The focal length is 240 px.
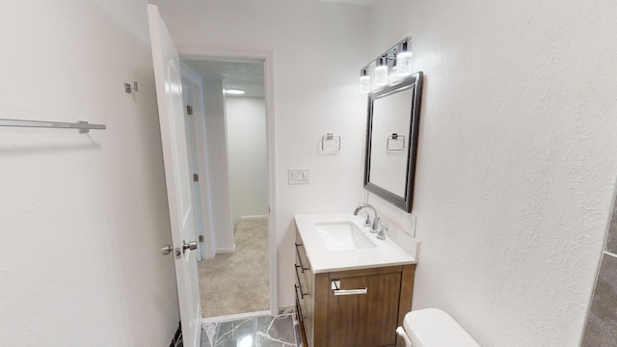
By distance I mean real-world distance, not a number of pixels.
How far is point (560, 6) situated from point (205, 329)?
98.6 inches

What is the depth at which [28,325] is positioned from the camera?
580 mm

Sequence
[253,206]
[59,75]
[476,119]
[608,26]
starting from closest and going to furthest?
[608,26]
[59,75]
[476,119]
[253,206]

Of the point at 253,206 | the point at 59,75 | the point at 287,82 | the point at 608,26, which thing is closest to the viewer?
the point at 608,26

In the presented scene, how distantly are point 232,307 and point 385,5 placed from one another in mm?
2593

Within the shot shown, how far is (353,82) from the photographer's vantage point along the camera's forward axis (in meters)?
1.79

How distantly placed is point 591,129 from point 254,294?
2417 millimetres

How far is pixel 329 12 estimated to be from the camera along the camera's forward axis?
168 cm

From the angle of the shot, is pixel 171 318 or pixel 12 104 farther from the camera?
pixel 171 318

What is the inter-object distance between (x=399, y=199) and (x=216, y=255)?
2.47 meters

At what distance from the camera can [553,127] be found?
2.11 ft

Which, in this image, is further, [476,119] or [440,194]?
[440,194]

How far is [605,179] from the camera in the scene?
54 centimetres

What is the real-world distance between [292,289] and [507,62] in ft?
6.52

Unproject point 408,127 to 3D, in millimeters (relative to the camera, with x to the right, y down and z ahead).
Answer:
(548, -252, 1305)

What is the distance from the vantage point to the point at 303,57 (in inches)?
67.2

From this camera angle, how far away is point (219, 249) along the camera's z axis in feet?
9.91

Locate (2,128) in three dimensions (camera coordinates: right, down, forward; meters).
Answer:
(-0.69, -0.10, 0.53)

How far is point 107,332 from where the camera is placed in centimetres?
89

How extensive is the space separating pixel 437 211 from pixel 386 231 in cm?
49

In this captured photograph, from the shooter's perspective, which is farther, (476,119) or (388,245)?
(388,245)

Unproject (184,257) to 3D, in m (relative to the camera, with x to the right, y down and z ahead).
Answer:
(-0.66, 0.45, 1.27)

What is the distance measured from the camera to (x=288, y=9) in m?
1.64
